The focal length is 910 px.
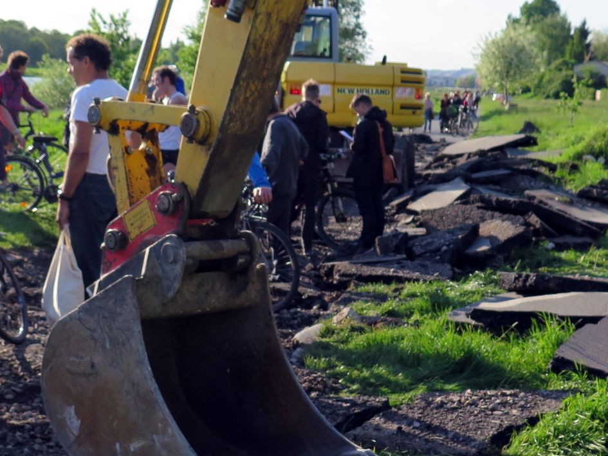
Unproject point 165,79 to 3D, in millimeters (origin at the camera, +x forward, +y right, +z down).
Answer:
(9545, -1402, -1523)

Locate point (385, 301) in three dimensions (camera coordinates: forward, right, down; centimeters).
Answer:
(867, 78, 71)

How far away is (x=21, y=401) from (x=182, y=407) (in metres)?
2.21

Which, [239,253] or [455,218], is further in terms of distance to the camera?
[455,218]

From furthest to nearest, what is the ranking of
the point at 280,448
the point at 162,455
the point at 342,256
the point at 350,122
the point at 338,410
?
the point at 350,122, the point at 342,256, the point at 338,410, the point at 280,448, the point at 162,455

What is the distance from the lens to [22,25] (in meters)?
36.0

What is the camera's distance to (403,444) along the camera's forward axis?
469 cm

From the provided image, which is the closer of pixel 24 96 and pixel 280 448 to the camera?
pixel 280 448

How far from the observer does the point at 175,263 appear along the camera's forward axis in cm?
395

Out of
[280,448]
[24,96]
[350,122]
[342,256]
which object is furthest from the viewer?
[350,122]

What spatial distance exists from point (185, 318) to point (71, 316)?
2.54ft

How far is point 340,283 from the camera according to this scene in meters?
9.87

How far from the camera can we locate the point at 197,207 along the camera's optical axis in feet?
13.8

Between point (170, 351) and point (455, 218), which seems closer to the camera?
point (170, 351)

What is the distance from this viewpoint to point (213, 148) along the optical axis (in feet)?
13.4

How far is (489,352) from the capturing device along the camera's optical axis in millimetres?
6453

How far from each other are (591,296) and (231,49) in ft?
15.0

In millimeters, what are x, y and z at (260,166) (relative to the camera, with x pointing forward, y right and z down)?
(9130, -416, -613)

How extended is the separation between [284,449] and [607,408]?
183cm

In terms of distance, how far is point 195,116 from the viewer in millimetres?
4094

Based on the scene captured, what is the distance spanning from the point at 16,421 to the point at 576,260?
6.96 meters

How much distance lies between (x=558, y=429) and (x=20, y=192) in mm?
10024

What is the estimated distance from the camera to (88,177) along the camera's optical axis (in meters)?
6.43
